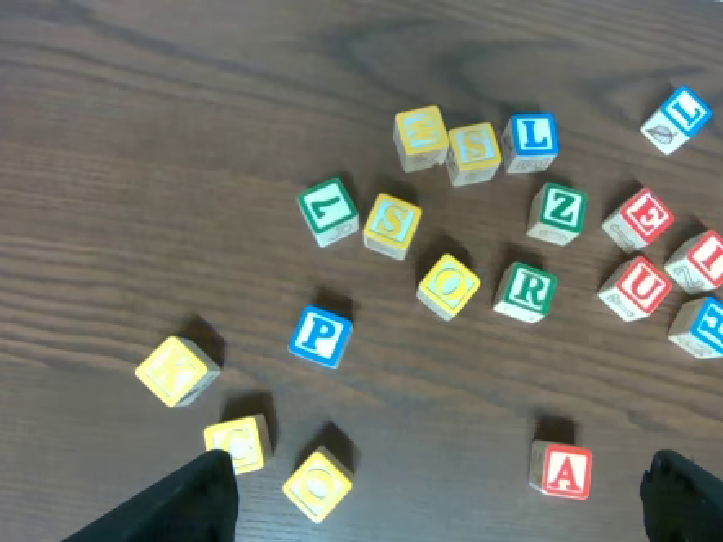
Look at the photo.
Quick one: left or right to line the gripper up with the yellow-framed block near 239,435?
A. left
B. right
A.
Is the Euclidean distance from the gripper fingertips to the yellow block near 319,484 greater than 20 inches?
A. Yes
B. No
B.
